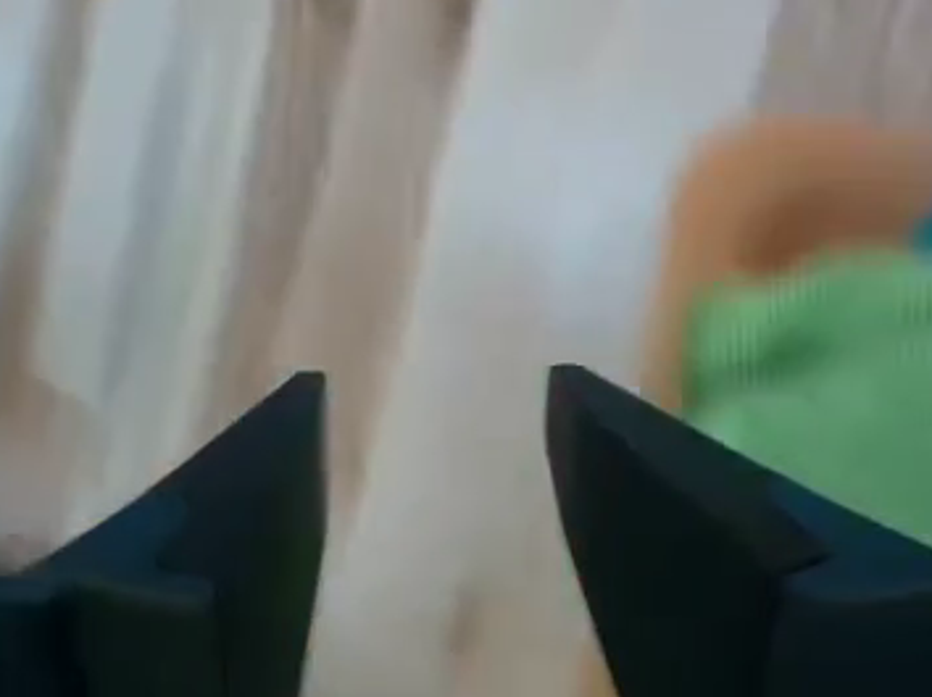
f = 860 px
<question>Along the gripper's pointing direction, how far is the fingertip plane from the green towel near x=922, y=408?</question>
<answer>It's 40 millimetres.</answer>
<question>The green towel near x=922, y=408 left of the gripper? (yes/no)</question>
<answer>no</answer>
